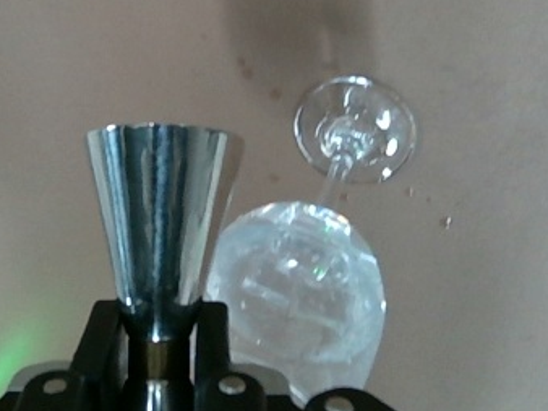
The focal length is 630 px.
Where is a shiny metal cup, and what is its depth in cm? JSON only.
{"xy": [166, 176], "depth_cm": 14.0}
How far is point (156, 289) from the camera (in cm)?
14.1
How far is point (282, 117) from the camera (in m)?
0.38
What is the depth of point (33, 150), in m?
0.48
